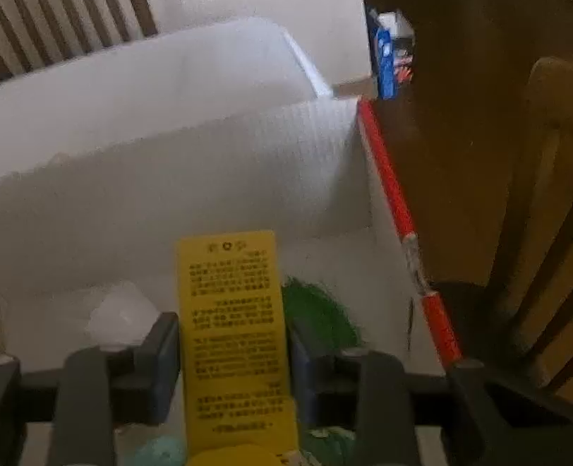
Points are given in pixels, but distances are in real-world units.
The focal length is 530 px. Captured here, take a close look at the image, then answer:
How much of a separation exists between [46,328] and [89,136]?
0.208 metres

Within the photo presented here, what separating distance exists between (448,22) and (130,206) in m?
1.859

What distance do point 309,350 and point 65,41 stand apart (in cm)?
130.2

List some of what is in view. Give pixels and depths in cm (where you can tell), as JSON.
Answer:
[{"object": "flat yellow box", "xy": [233, 337], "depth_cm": 13.5}, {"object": "clear bag", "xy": [121, 315]}]

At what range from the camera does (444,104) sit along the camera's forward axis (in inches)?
61.26

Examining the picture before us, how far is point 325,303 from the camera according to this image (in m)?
0.311

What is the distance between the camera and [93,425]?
69mm

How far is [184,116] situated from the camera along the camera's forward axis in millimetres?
460

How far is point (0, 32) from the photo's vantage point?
1100mm

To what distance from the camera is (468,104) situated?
5.040 ft

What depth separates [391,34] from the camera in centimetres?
142.3

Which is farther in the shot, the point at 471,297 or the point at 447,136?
the point at 447,136

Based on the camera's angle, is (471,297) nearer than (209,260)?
No

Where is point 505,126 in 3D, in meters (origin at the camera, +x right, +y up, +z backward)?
(0.664, 0.311, -1.460)

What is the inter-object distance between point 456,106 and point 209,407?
5.175ft

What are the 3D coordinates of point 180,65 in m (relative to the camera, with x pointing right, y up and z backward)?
(-0.108, 0.173, -0.516)

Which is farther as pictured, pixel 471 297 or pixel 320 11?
pixel 320 11

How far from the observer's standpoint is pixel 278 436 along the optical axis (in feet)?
0.406
